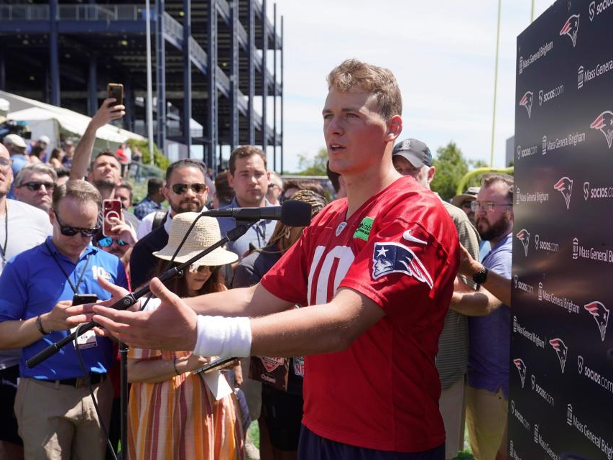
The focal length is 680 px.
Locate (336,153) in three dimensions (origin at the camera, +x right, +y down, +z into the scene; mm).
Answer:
(119, -303, 2708)

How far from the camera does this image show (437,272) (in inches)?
98.3

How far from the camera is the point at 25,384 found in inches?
162

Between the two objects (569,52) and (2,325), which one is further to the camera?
(2,325)

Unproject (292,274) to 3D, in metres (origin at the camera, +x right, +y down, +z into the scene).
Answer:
(-0.06, 0.20, 3.04)

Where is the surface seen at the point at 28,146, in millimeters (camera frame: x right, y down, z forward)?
(-5660, -1689, 13878)

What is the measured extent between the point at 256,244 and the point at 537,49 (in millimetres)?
3205

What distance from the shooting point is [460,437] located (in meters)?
4.88

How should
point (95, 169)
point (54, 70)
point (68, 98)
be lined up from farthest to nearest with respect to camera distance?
1. point (68, 98)
2. point (54, 70)
3. point (95, 169)

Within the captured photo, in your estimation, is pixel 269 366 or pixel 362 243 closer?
pixel 362 243

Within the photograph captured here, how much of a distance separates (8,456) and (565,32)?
4408mm

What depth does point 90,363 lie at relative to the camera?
13.8 ft

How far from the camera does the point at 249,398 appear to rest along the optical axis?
5.00 meters

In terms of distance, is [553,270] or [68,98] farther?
[68,98]

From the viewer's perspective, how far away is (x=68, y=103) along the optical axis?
155 feet

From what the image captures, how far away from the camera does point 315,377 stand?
2770 mm

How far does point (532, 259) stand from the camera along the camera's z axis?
3.01 metres

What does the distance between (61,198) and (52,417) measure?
1310 mm

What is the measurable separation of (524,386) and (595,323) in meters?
0.88

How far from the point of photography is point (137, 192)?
19.8 m

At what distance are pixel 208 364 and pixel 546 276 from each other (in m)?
1.92

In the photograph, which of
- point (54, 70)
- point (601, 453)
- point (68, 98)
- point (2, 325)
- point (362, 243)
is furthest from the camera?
point (68, 98)

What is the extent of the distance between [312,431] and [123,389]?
0.78 meters
